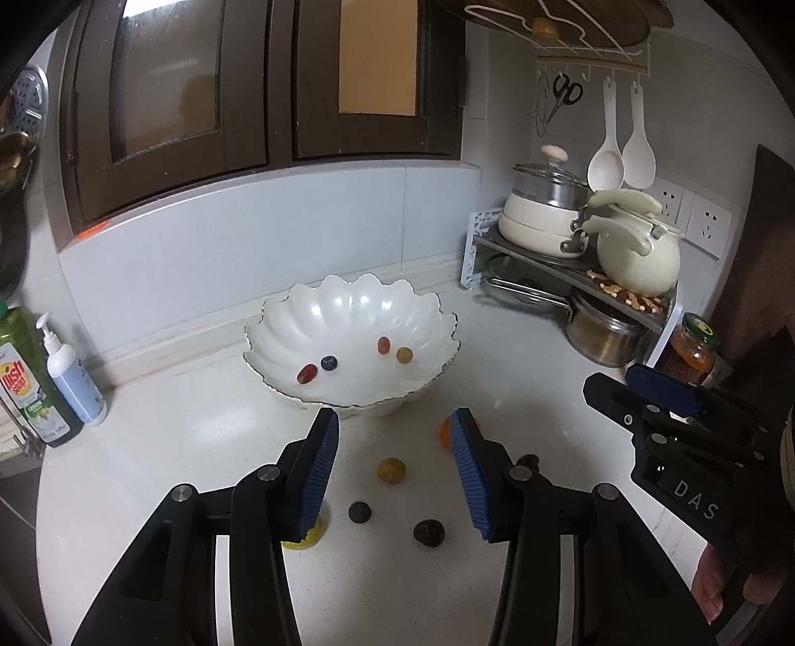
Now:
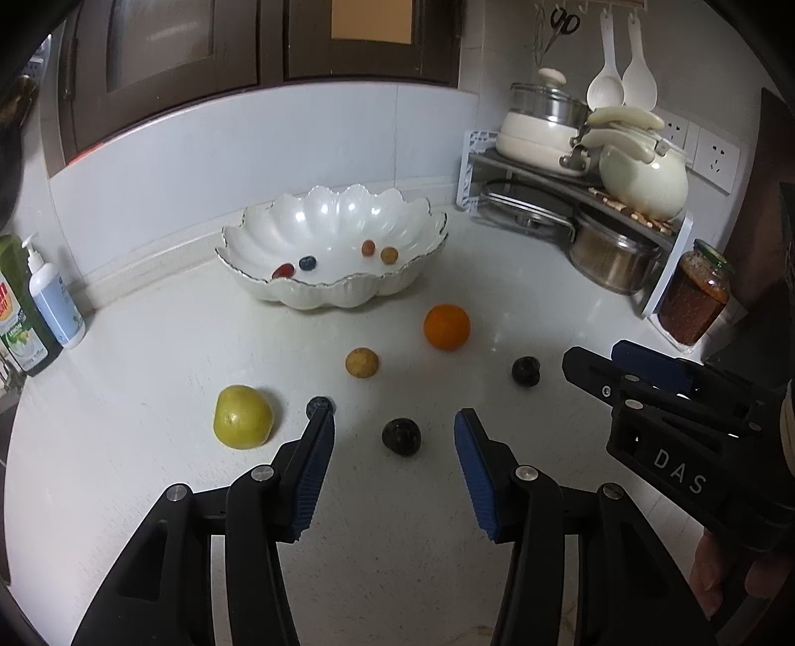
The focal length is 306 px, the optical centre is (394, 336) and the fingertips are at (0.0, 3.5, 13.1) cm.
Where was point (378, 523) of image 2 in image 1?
[415, 597]
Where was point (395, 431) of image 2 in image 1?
[424, 530]
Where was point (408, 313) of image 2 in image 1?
[427, 419]
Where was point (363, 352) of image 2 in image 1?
[393, 463]
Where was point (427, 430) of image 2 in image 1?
[448, 524]
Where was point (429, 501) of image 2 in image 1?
[452, 578]
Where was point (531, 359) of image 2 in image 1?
[532, 456]
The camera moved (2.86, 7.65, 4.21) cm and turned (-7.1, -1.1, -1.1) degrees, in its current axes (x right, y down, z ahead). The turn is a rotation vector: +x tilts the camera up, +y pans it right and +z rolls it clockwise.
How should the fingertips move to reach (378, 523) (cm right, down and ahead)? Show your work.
Match in image 1: (415, 597)
Lens distortion: too large to triangulate
Depth by eye: about 17.5 cm
Right of the camera: about -1.0 cm
Down from the camera: about 12.3 cm
Offset = (right, down, depth) - fingertips = (-1.0, 12.3, 17.5) - (0.0, 3.5, 13.1) = (-1.0, 8.8, 4.4) cm
Would closing now pinch that exact spot? no
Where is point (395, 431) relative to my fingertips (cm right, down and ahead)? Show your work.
Match in image 1: (424, 530)
Lens distortion: too large to triangulate
Depth by eye: about 20.5 cm
Right of the camera: about 0.1 cm
Down from the camera: about 6.6 cm
Offset = (right, down, depth) - fingertips = (0.1, 6.6, 20.5) - (0.0, 3.5, 13.1) = (0.1, 3.1, 7.4) cm
Would closing now pinch that exact spot? no
